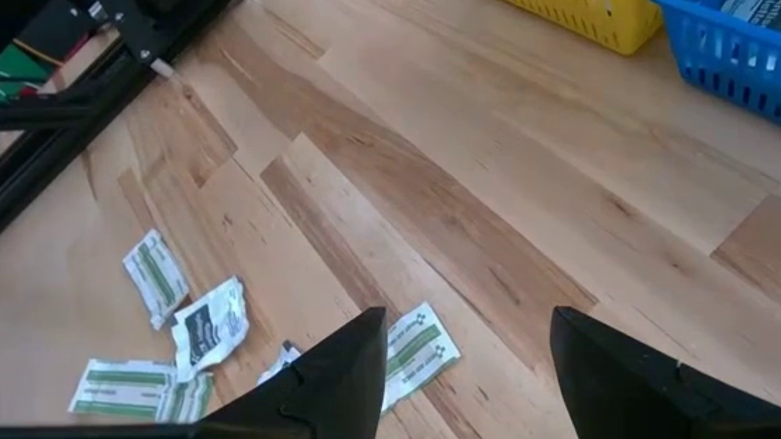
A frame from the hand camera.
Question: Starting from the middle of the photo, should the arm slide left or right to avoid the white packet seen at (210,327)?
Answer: right

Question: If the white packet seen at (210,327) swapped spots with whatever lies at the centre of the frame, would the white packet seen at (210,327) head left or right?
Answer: right

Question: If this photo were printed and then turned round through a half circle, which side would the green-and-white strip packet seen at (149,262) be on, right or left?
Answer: right

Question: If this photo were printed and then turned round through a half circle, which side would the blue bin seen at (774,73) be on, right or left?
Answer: left

